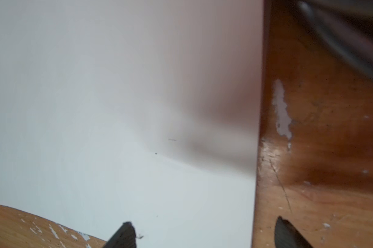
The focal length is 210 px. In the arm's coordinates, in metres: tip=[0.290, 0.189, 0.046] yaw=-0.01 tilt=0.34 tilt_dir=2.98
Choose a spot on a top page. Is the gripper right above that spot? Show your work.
Top page: at (109, 79)
Where the gripper would land: (225, 184)
Offset right in the picture ≈ -0.067 m
Offset up in the picture ≈ 0.055 m
Picture right, in the arm's axes = (cos(yaw), sin(yaw)) = (cos(-0.01), sin(-0.01)) = (1.000, -0.010)
Picture up, in the arm's axes = (-sin(yaw), cos(yaw)) = (0.010, 1.000)
Move = offset right × picture right + offset up × picture up = -0.067 × (1.000, -0.010) + 0.055 × (0.010, 1.000) = (-0.066, 0.056) m
Goal = tip + move = (0.290, 0.189) + (-0.066, 0.056) = (0.224, 0.245) m
Distance to move = √((-0.066)² + 0.056²) = 0.087 m
Lined up (within 0.02 m)? 0.087 ≥ 0.02, so no
